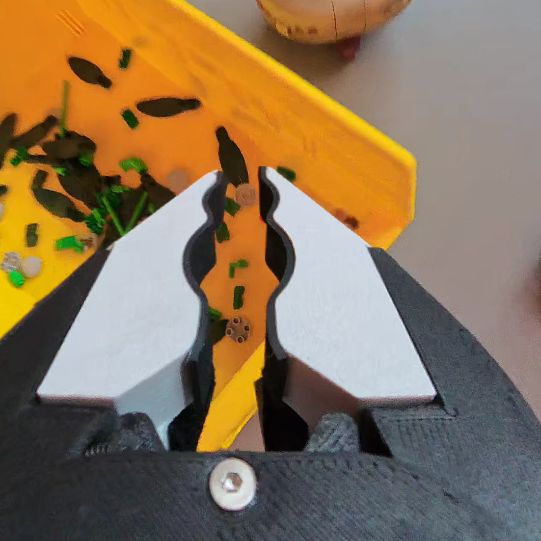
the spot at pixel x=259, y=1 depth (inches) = 8
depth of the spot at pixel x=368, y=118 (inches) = 10
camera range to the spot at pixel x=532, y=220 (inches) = 9
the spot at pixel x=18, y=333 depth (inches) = 3
